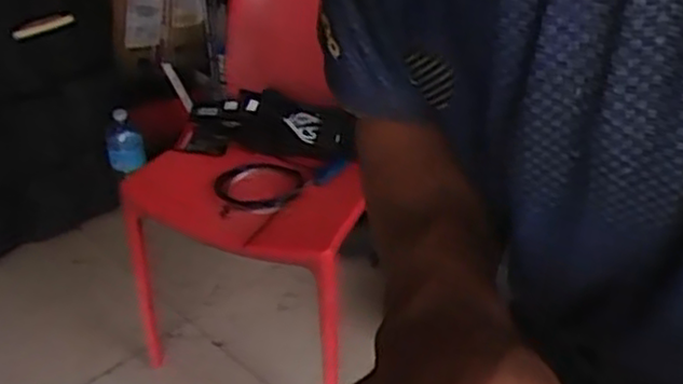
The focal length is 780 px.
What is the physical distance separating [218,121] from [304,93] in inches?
7.05

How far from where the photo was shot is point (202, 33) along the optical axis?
2071 mm

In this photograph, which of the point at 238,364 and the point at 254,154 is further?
the point at 238,364

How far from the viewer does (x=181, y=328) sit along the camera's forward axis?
173.5cm

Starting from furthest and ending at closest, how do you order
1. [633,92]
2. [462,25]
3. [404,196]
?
[404,196] → [462,25] → [633,92]

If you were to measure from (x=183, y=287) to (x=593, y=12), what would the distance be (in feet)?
5.393

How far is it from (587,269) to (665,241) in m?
0.053

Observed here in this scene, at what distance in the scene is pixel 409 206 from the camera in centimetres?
39.7

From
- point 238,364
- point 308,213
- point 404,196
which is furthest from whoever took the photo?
point 238,364

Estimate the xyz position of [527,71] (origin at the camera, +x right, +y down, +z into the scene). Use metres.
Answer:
(0.067, -0.043, 0.280)

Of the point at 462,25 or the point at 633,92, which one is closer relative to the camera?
the point at 633,92

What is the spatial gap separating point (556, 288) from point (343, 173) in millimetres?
1056

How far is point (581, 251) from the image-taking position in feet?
1.106

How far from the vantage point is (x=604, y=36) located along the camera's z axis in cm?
25.0

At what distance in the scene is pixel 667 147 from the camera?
26.4 cm

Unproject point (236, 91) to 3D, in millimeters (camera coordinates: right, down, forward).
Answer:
(-220, -212, 1652)

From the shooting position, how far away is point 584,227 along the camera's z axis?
0.319 meters

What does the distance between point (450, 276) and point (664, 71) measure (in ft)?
0.405

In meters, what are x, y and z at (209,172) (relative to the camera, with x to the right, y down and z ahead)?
(-0.243, -0.037, 1.455)

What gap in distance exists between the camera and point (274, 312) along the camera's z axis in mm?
1746

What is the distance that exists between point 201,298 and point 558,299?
4.895ft

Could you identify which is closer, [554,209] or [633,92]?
[633,92]

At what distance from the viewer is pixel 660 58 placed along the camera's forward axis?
243 mm
